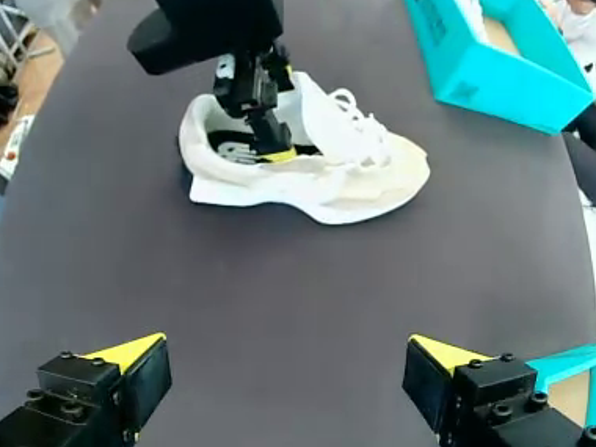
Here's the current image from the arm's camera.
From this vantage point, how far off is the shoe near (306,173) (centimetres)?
31.2

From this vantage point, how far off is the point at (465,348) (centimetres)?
35.4

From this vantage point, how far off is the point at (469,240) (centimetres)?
40.3

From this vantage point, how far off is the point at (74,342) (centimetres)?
30.0

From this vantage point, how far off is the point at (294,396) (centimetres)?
31.8

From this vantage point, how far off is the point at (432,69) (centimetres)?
48.3

